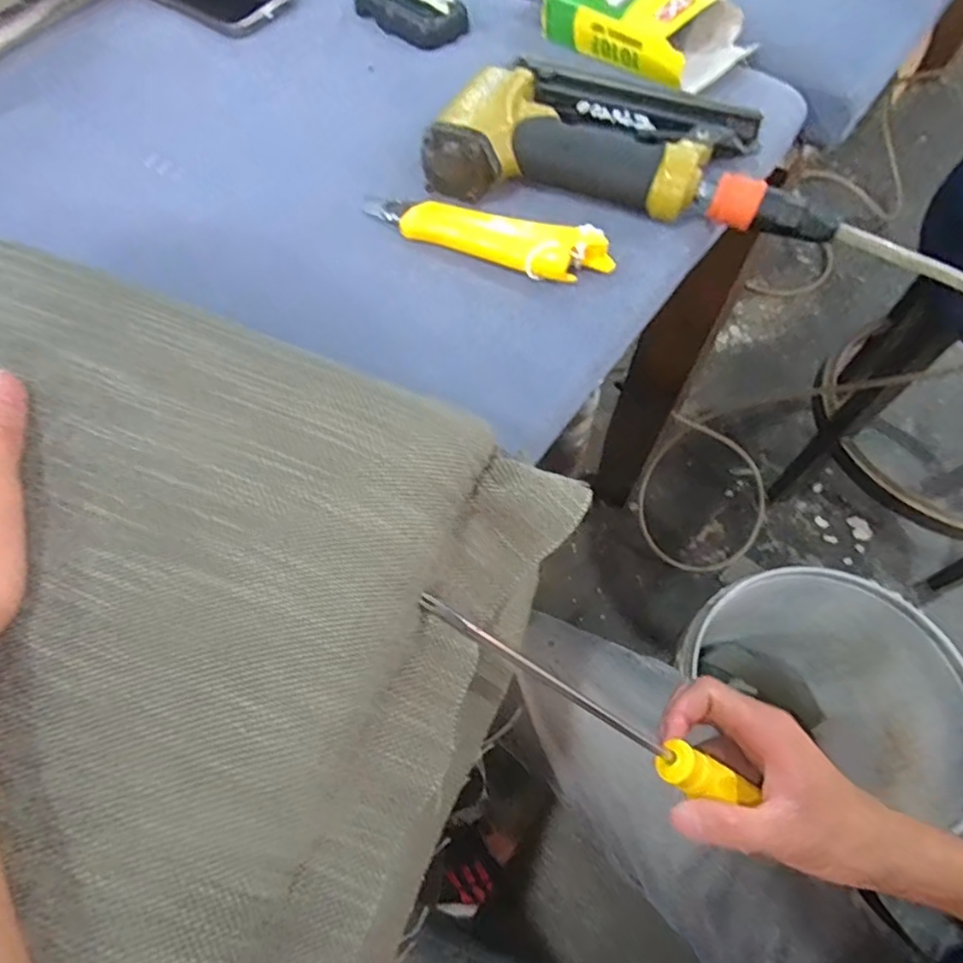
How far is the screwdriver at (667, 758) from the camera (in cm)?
30.3
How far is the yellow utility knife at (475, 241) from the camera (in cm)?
37.6
